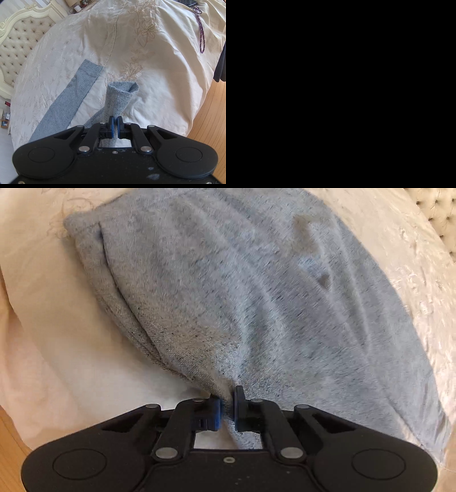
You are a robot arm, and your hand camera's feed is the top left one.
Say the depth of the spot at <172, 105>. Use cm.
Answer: 22.1 centimetres
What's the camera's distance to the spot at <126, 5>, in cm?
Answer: 26.7 centimetres
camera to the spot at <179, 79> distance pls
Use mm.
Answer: 210 millimetres
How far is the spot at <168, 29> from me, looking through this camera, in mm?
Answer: 198 millimetres
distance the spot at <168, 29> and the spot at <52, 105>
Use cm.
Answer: 51.2 centimetres
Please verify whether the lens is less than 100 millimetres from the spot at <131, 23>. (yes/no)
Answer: no
